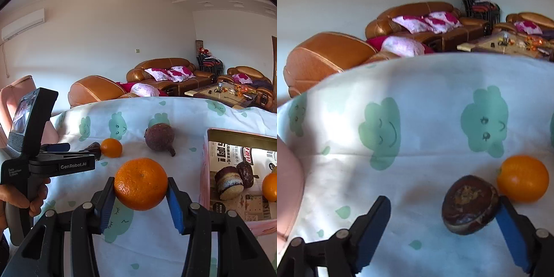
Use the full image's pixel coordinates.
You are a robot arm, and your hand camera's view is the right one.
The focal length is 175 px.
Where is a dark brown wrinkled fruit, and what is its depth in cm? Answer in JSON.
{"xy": [469, 205], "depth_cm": 9.8}
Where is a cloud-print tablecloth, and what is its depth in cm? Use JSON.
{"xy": [418, 272], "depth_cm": 9.4}
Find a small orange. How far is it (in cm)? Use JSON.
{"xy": [523, 179], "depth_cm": 10.9}
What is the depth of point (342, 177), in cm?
13.9
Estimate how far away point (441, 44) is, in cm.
179.8
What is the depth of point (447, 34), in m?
1.866
